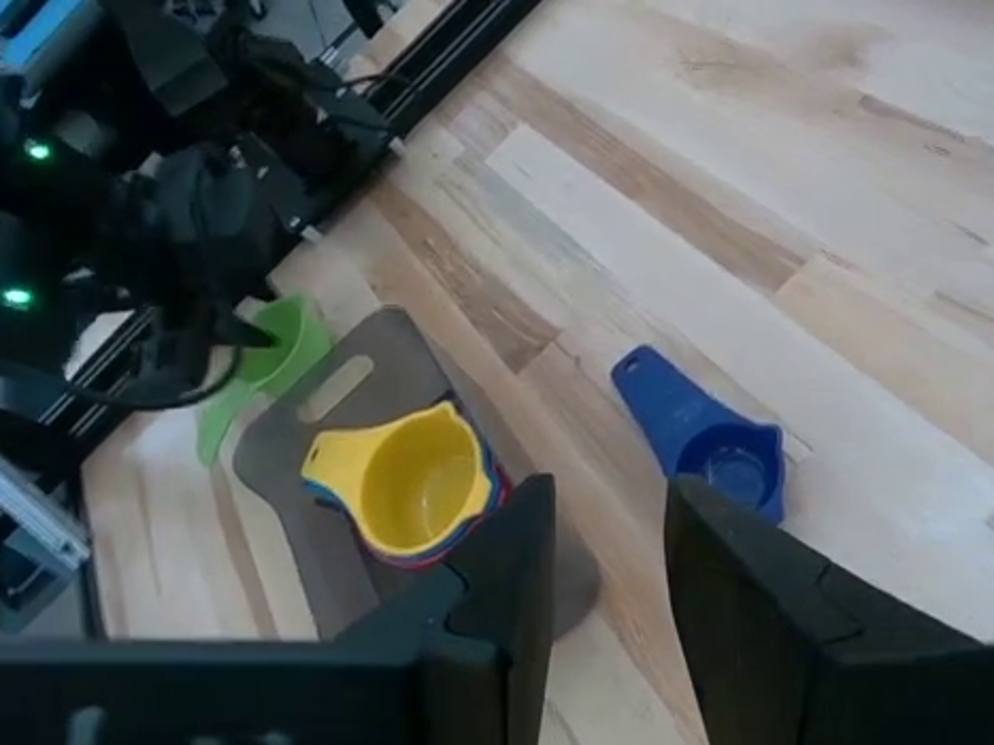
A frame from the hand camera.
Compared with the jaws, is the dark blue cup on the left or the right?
Right.
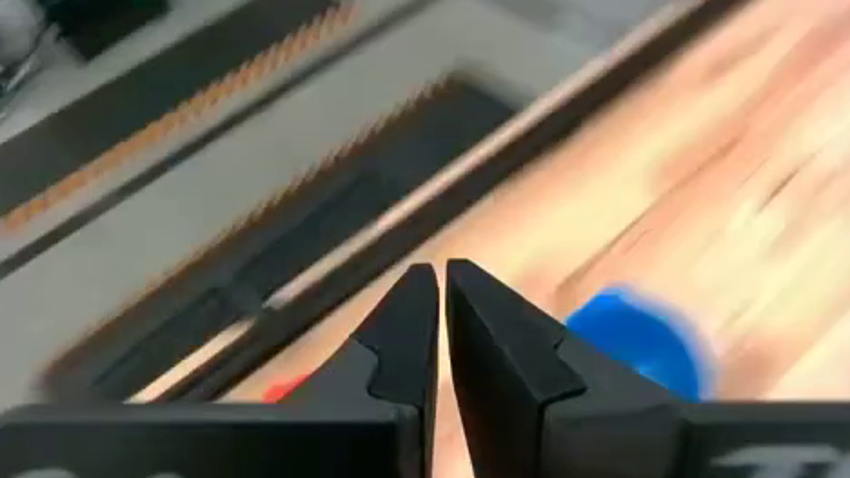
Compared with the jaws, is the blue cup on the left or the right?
Right.
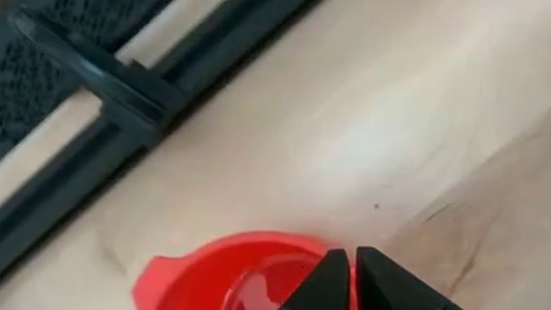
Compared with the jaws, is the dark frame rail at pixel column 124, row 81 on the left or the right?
Left.
